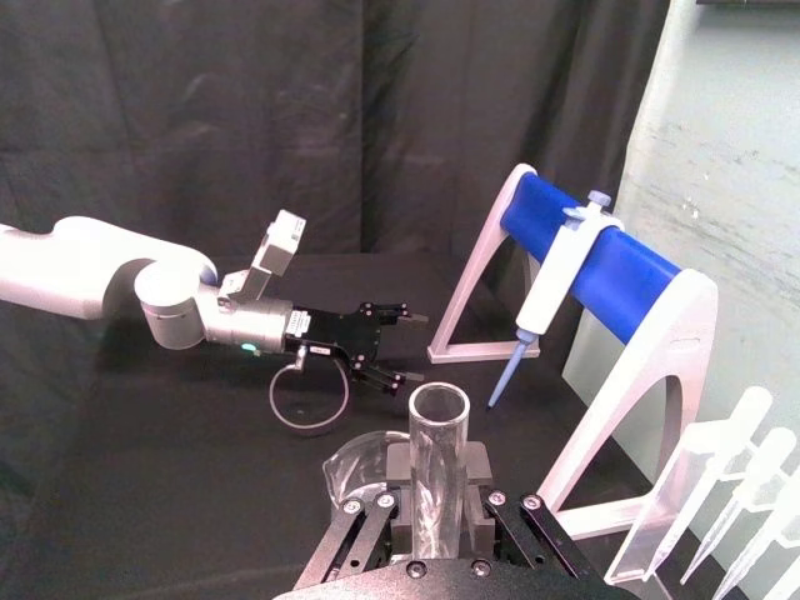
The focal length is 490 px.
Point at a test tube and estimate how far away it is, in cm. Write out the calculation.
Location: (438, 405)
Edge pixels: (411, 470), (465, 470)
Size in the image = 465 - 411 = 54 px
Actual size: about 1.5 cm
Depth = focal length * actual size / size in the image = 490 * 1.5 / 54 = 13.6 cm
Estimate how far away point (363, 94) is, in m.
0.82
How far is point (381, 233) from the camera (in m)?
0.98
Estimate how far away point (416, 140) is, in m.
0.89
